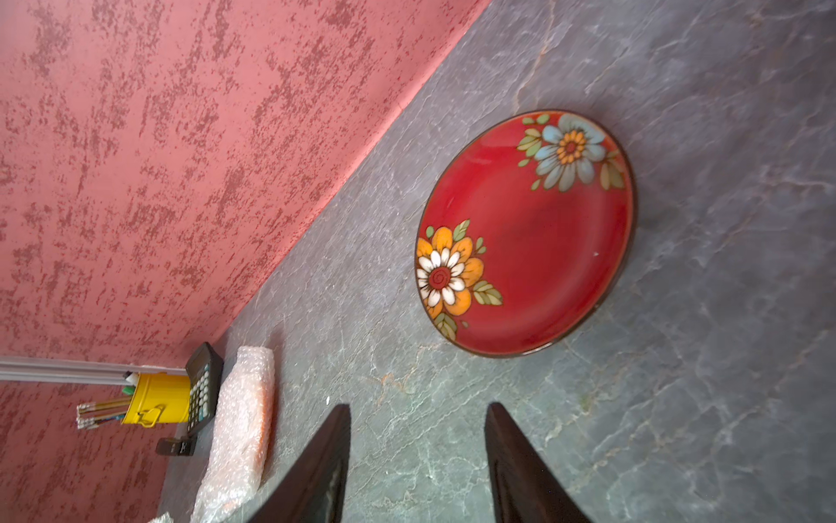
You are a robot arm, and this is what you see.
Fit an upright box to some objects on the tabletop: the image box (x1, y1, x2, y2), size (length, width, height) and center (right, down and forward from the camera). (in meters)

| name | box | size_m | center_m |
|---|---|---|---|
| red floral plate | [415, 111, 635, 357] | [0.153, 0.147, 0.031] | [0.062, -0.017, 0.207] |

